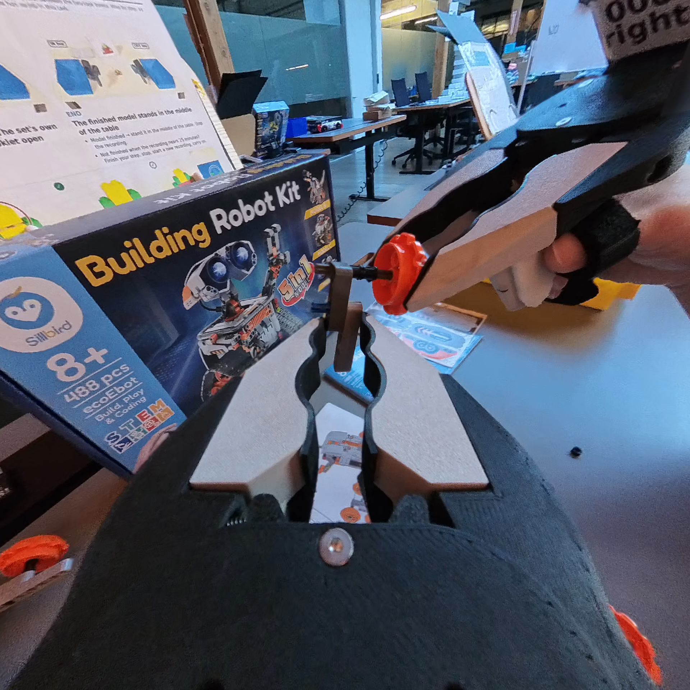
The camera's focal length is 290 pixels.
(1) Along the viewing direction, how far away is pixel 41,179? Tell me briefly.
Solution: The distance from the camera to pixel 41,179 is 243mm.
(2) Between the grey beam located at 343,321 and pixel 684,646, which is further from where the shot was taken? Answer in a sentence.
Solution: Between pixel 684,646 and the grey beam located at 343,321, the greater distance from the camera belongs to pixel 684,646.
(3) Where along the depth axis is pixel 644,149, counting from the camera? Tell me briefly.
Solution: From the viewpoint of this photo, pixel 644,149 is 105mm away.
(4) How far off is pixel 433,277 from whoever took this picture? Tell me briefly.
Solution: The range from the camera to pixel 433,277 is 124mm.
